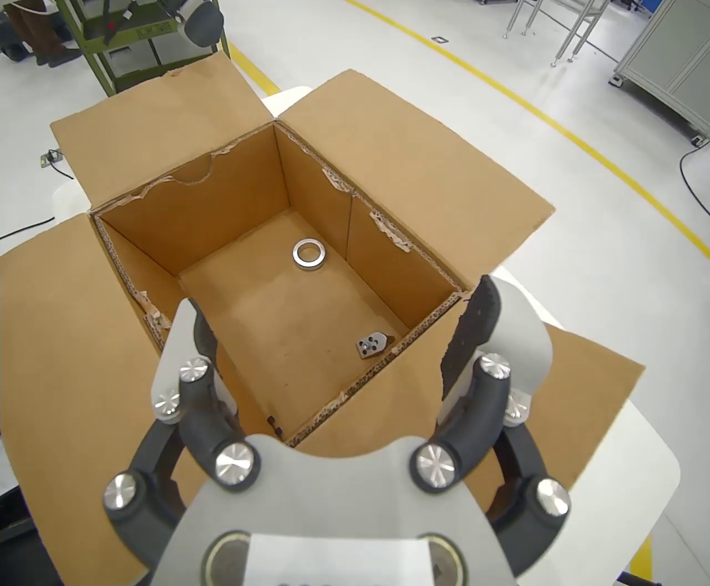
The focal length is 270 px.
[request] The cardboard box @ (389, 145) — depth?
[reply] Roughly 27.9 cm.
[request] Give the 3D distance separating pixel (355, 248) and the cardboard box @ (389, 145).
[reply] About 13.4 cm apart.
[request] Of the two, pixel (340, 287) and pixel (132, 25), which one is farther back?
[reply] Pixel (132, 25) is the more distant one.
[request] please estimate depth for pixel (428, 192)
[reply] Its depth is about 25.6 cm.
